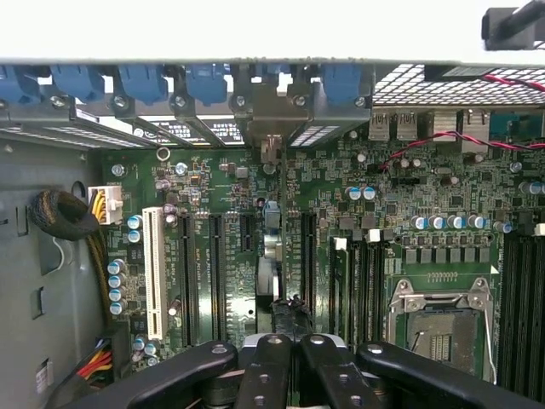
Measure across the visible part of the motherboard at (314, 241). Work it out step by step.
True size: about 27.5 cm
Edges: (107, 235), (504, 248)
Size in pixels = sqrt((504 - 107)^2 + (248 - 235)^2) = 397 px
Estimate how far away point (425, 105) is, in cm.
19.0
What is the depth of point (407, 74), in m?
0.134
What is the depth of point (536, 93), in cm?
16.4
